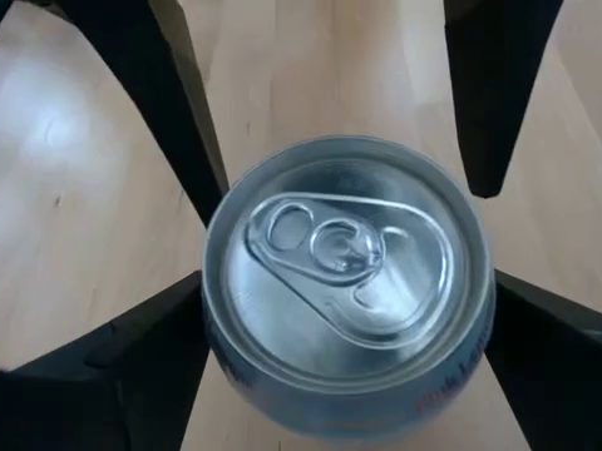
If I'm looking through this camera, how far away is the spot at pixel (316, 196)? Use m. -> 0.090 metres.
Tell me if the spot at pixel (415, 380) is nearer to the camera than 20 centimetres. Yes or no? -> Yes.
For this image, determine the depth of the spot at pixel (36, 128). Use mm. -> 305 millimetres.
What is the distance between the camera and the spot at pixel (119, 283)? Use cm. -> 22.2 centimetres.
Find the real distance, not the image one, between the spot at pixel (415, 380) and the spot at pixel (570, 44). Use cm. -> 28.1 centimetres.
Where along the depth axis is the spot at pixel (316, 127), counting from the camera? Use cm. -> 25.7 centimetres.
